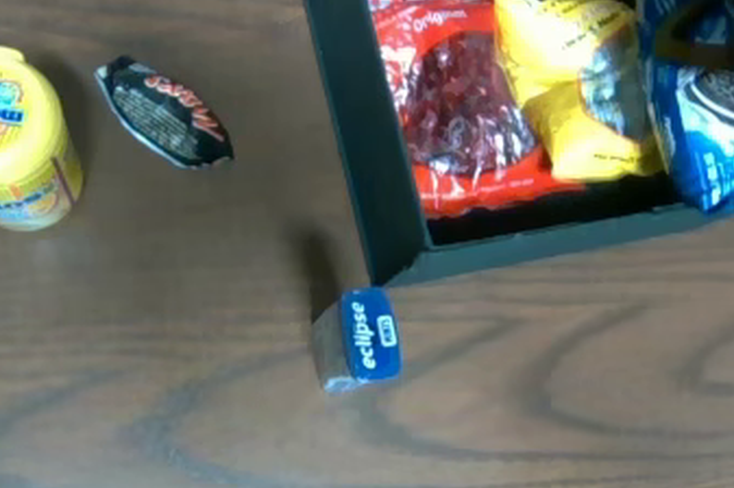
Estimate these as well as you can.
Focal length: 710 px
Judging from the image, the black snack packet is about 8.0 cm long.
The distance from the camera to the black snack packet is 37.4 cm.
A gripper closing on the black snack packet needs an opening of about 3.5 cm.
